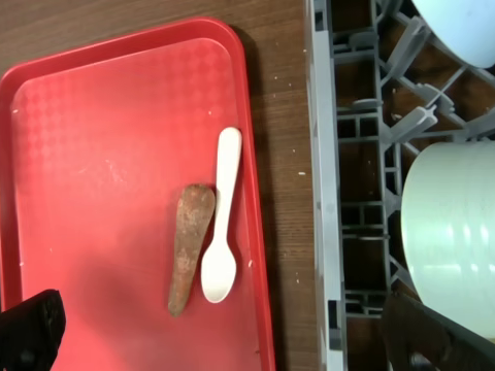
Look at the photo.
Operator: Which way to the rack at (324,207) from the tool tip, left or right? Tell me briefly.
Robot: right
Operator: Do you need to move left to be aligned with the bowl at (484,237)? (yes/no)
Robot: no
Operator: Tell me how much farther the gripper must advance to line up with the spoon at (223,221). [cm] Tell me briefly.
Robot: I'd say 18.9 centimeters.
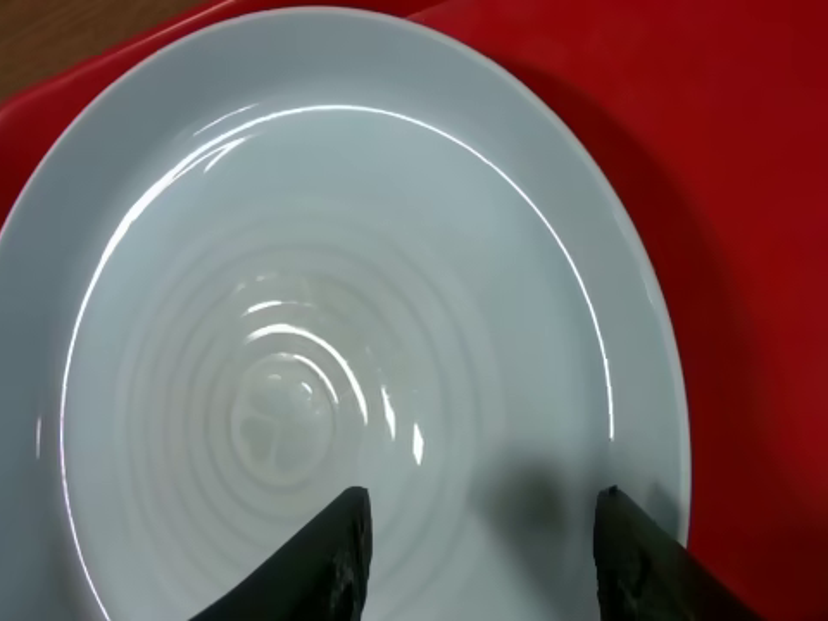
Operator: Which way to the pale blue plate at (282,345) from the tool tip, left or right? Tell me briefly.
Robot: left
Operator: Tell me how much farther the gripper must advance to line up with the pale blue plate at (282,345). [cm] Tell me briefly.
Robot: I'd say 4.5 centimeters.
